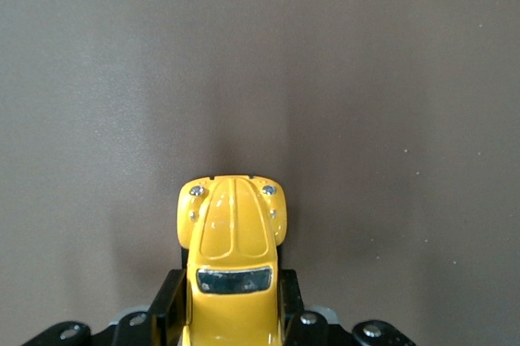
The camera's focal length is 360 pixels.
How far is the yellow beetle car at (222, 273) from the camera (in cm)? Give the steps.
True size ≈ 3.5 cm
Edge pixels: (187, 273), (277, 273)
Size in pixels = 277 - 187 = 90 px
Distance from the camera = focal length × true size / size in pixels = 360 × 3.5 / 90 = 14.0 cm
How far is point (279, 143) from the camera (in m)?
0.168
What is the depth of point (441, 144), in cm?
17.8
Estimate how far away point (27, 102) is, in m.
0.154
